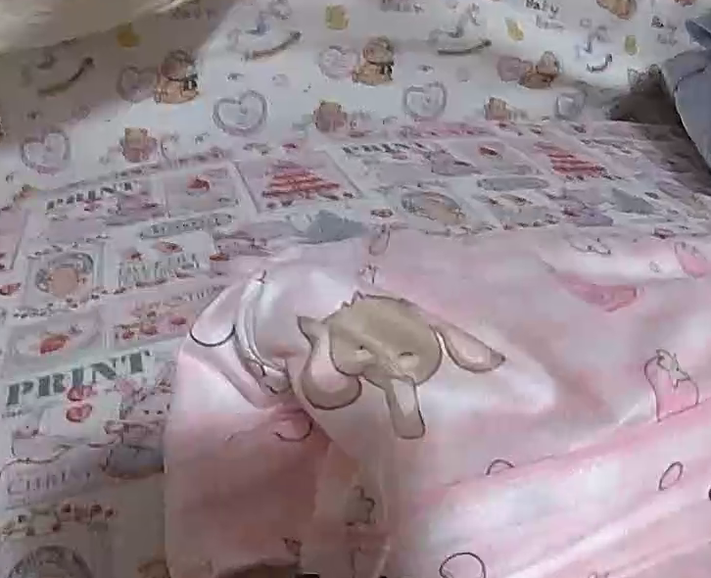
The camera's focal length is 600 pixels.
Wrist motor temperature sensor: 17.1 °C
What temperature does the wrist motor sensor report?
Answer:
17.1 °C
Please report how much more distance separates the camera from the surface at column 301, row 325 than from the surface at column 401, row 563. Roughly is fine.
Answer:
About 4 cm.
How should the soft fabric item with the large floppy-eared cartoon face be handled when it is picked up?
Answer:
It should be grasped gently by an edge or fold and lifted slowly so that the fabric does not snag or bunch up.
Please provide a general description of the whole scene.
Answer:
A pink fabric item printed with a floppy-eared cartoon animal lies loosely folded in the foreground. It rests on a surface covered with a printed pattern that includes the word "PRINT" and small pictures. Behind it is a pale fabric or surface decorated with teddy bears, hearts and rocking horses.
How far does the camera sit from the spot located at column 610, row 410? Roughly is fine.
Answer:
Estimated at 12 cm.
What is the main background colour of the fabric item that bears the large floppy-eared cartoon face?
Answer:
The fabric item is mainly pink.
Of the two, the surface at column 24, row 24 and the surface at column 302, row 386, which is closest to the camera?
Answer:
The surface at column 302, row 386 is nearer.
